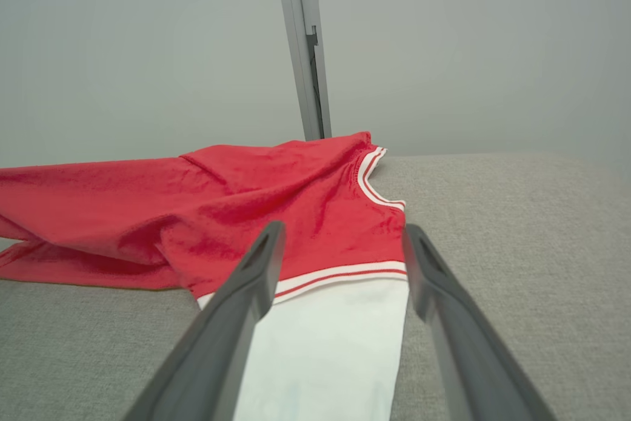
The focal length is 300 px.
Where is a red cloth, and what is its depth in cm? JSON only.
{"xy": [146, 223], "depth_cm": 21.9}
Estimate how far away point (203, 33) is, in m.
0.582
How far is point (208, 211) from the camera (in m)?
0.233
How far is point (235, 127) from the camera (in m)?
0.691
